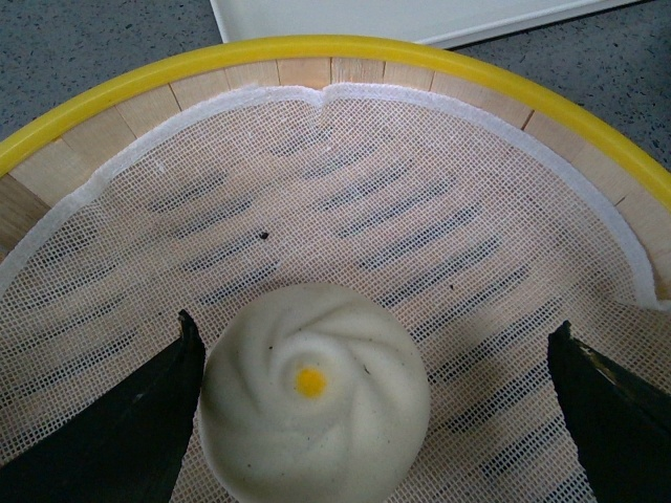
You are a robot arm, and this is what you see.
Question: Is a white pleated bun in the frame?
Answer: Yes.

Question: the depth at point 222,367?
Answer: 9.3 centimeters.

